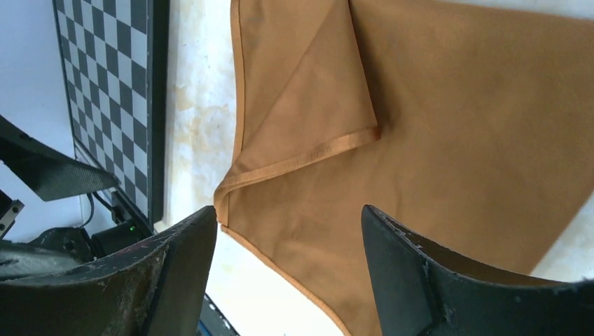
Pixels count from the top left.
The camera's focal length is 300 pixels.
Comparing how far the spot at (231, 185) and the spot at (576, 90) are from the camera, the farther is the spot at (231, 185).
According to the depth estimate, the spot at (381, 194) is 20.3 cm from the camera.
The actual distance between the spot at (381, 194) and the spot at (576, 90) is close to 11.0 cm.
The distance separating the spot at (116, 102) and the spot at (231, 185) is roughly 23.5 cm.
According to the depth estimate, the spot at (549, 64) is 13.2 cm from the camera.
